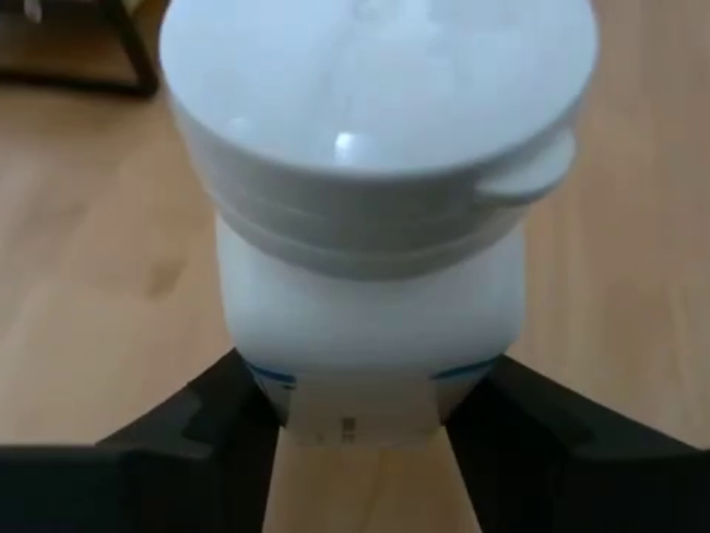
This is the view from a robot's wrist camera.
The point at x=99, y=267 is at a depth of 15.1 centimeters.
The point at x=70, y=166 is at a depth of 17.8 centimeters.
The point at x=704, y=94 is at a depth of 18.5 centimeters.
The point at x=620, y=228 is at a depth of 15.2 centimeters.
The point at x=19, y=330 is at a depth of 13.8 centimeters.
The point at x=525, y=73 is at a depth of 4.3 centimeters.
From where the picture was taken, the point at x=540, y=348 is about 13.1 centimeters away.
